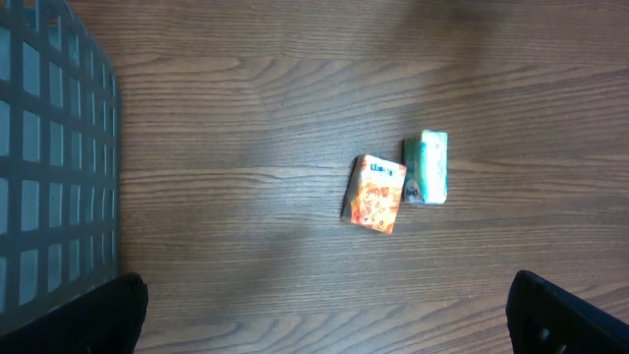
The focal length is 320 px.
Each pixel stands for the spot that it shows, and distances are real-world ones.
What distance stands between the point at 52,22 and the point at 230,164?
0.182 m

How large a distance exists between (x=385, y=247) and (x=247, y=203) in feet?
0.532

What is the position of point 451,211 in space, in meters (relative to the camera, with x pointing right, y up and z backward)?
(0.160, -0.040, -0.376)

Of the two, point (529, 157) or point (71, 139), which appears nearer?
point (71, 139)

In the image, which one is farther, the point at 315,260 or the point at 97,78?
the point at 315,260

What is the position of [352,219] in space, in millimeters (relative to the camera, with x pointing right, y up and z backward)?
(37, -43, -330)

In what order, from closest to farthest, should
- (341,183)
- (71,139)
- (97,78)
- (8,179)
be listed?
(8,179) < (71,139) < (97,78) < (341,183)

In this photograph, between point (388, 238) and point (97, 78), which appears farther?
point (388, 238)

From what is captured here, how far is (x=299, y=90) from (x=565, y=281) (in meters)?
0.400

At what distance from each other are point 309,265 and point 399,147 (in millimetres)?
169

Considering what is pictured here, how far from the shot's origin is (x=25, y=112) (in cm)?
16.9

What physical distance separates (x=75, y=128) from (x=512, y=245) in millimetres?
456

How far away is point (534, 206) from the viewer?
0.393 metres

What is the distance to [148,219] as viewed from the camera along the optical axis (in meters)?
0.327

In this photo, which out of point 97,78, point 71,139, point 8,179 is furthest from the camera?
point 97,78

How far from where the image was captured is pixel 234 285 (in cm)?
33.5

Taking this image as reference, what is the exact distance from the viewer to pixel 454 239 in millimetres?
374

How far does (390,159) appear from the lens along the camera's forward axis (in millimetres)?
369

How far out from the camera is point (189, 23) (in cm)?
34.7

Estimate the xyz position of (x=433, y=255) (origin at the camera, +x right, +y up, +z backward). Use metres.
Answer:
(0.136, -0.090, -0.370)

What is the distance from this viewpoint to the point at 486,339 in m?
0.372

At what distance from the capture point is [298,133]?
35.6 cm

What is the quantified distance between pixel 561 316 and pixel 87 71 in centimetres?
31.6
